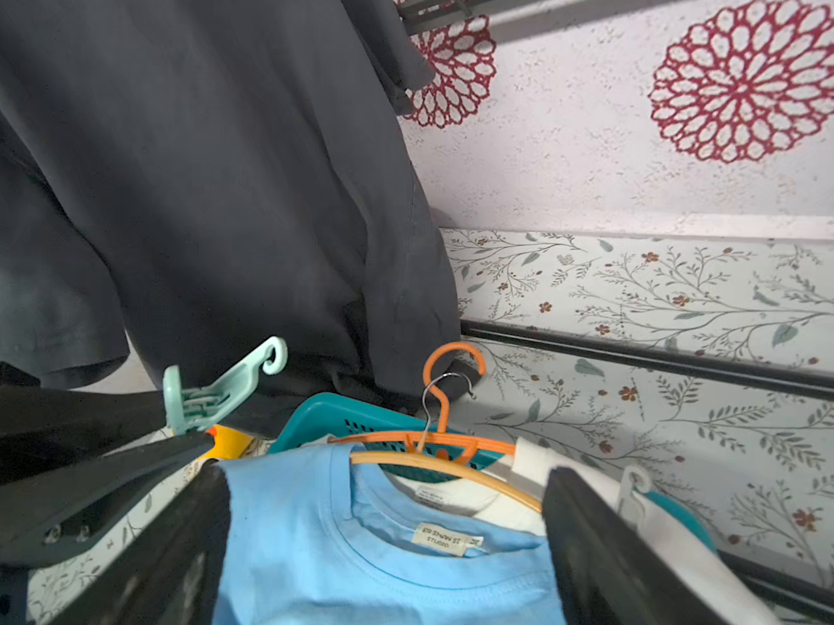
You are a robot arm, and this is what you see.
Question: How far would my fingertips travel in a straight line to get to the blue t-shirt at (344,570)? Report lengths in cm. Reply in plain English.
Answer: Distance from the fingertips to the blue t-shirt at (344,570): 24.9 cm.

